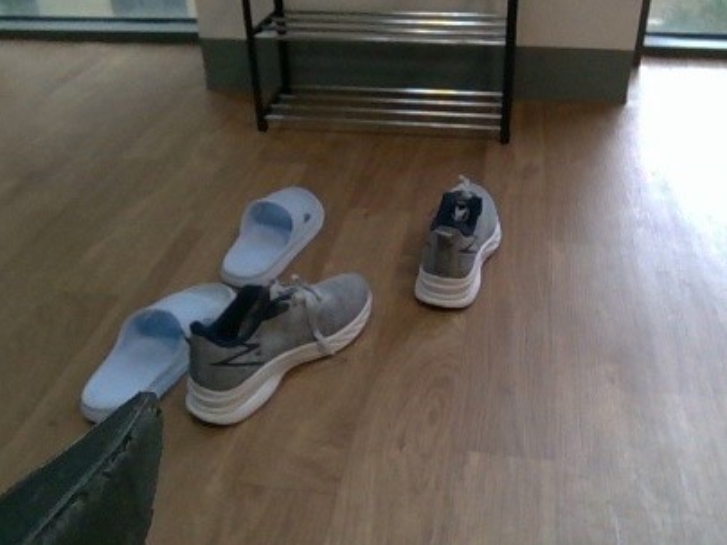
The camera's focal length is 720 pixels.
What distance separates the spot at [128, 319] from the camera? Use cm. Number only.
92.5
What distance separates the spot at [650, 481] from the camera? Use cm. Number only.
71.6
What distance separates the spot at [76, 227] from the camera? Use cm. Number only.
120.4
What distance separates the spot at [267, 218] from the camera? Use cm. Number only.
113.1
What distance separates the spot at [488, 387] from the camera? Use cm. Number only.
83.6
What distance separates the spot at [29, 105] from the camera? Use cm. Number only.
168.0
